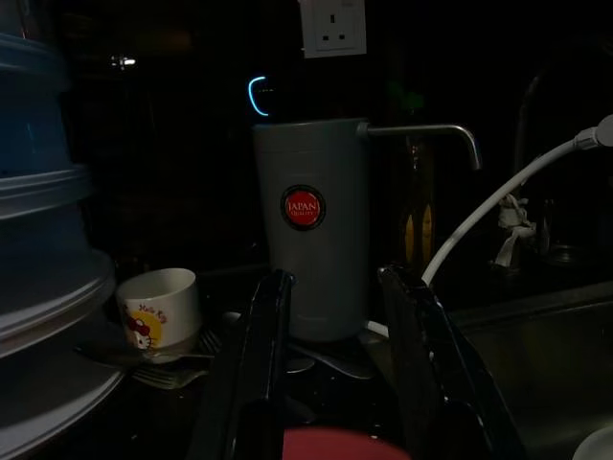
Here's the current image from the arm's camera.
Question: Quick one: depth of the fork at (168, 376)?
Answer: ~38.6cm

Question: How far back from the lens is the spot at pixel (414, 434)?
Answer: ~7.5cm

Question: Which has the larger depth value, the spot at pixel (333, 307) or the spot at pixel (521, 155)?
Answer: the spot at pixel (521, 155)

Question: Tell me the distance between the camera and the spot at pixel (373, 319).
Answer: ~47.0cm

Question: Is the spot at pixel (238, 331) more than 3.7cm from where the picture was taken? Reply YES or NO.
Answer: YES

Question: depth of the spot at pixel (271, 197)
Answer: ~39.7cm

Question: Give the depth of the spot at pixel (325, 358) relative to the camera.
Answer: ~39.9cm

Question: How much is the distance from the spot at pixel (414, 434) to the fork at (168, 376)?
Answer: ~36.5cm

